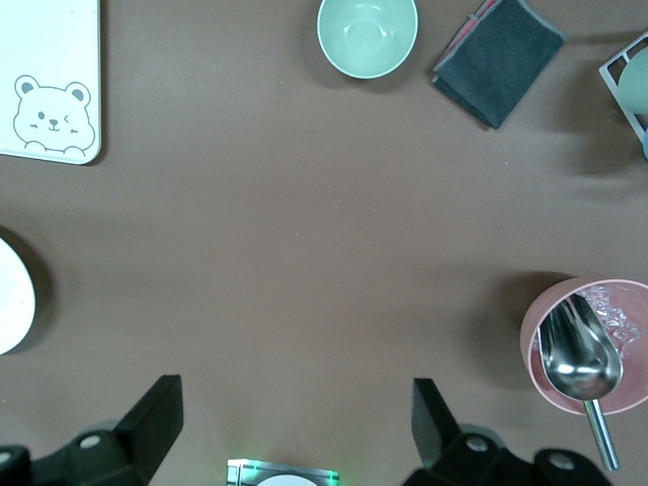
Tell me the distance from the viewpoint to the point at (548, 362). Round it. The point at (548, 362) sits about 54 cm away.
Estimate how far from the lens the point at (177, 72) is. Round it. Close to 53 cm.
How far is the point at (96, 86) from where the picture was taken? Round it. I'd say 54 cm.
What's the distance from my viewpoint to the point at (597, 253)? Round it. About 57 cm from the camera.
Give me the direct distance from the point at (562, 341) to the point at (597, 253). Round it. Close to 15 cm.
